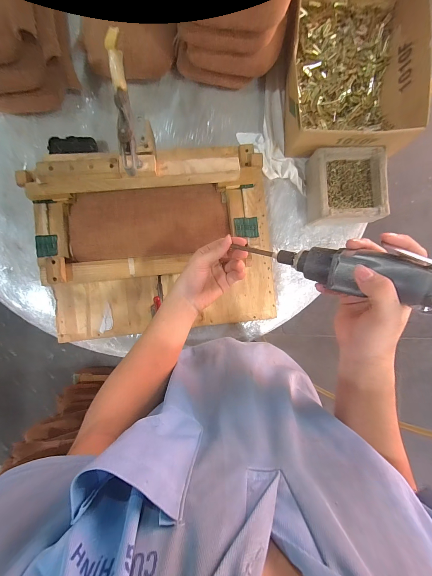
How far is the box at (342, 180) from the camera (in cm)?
62.8
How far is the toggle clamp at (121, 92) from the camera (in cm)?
45.4
